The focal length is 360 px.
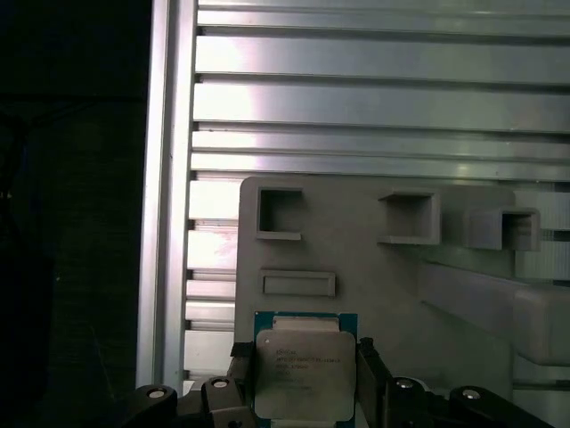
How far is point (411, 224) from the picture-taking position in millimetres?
275

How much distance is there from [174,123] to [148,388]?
0.748 feet

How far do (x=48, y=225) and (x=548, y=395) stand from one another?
1.284 m

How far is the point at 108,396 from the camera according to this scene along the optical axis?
1.099m

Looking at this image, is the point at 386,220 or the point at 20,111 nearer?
the point at 386,220

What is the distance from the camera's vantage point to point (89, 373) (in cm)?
110.2

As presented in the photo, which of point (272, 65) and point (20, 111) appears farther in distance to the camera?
point (20, 111)

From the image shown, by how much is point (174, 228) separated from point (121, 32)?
1.128 metres

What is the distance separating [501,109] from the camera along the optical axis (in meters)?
0.287

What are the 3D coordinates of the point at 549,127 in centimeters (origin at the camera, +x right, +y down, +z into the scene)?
(21.8, -7.4, 28.6)

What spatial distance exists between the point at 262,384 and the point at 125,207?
1.099 metres

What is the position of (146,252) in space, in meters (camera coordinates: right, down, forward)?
(-0.109, 0.028, 0.282)

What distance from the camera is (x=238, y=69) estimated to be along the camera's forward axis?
11.35 inches

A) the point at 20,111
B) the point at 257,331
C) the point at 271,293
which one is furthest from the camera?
the point at 20,111

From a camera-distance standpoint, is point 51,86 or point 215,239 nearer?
point 215,239

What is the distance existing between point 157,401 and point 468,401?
0.295 feet

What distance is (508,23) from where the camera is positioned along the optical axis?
28.9 centimetres

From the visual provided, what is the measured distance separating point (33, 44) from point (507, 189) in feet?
4.626

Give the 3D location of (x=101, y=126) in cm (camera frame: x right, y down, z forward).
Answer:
(-58.6, -29.5, 113.0)

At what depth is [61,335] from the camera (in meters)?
1.105

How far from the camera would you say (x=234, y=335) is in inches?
10.76

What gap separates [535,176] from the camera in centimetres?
28.5

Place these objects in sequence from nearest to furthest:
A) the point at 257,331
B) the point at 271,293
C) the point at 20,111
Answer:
the point at 257,331, the point at 271,293, the point at 20,111
